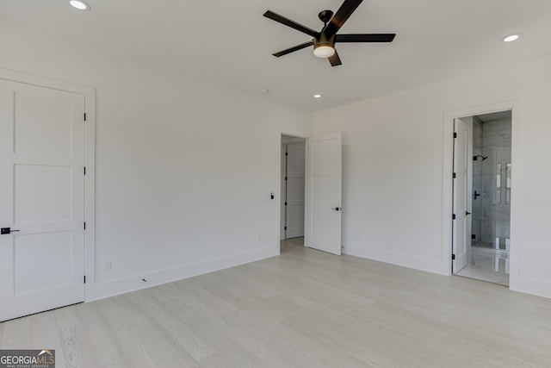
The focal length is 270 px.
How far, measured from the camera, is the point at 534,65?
3.29 m

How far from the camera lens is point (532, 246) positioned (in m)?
3.32

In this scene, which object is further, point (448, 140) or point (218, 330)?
point (448, 140)

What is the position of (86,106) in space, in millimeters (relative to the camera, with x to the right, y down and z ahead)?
(-2129, -873, 3020)

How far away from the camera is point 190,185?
3.88 m

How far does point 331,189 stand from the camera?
521 cm

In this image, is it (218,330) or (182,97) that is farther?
(182,97)

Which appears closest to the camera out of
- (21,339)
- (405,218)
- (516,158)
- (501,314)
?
(21,339)

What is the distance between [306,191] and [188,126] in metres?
2.86

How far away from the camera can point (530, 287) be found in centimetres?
332

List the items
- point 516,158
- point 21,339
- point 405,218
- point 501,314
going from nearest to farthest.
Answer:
point 21,339
point 501,314
point 516,158
point 405,218

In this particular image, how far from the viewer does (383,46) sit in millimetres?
2959

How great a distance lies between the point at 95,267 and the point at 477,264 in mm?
5720

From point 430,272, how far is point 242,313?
9.93ft

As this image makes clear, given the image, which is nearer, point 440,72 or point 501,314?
point 501,314

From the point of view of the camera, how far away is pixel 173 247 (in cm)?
372

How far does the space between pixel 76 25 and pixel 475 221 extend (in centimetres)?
784

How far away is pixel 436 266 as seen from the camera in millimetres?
4102

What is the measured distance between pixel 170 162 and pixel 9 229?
1.74 m

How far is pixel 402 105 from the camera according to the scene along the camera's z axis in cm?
446

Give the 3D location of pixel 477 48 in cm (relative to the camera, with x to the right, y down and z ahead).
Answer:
(227, -152, 301)

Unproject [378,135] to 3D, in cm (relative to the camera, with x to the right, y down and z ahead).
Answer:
(183, -86, 477)

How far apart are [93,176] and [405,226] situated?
4.53 m
